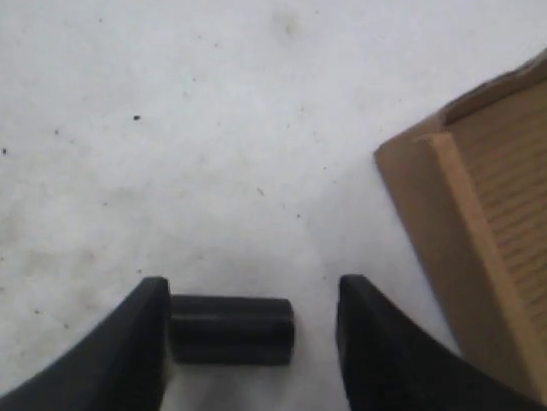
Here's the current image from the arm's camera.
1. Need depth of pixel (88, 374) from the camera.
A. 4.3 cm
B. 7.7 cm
B
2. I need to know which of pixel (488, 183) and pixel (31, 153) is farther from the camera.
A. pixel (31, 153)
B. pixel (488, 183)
B
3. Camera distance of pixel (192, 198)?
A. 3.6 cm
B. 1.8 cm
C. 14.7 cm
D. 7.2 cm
C
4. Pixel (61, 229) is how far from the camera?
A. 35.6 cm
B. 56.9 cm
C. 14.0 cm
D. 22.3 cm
C
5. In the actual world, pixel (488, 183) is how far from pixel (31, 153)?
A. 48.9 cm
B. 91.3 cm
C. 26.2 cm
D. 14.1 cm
D
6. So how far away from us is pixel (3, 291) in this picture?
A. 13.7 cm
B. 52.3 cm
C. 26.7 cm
A
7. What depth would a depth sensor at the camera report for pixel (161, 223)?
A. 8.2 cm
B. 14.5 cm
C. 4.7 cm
B
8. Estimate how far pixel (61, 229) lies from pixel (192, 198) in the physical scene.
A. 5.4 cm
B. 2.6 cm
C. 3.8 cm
C
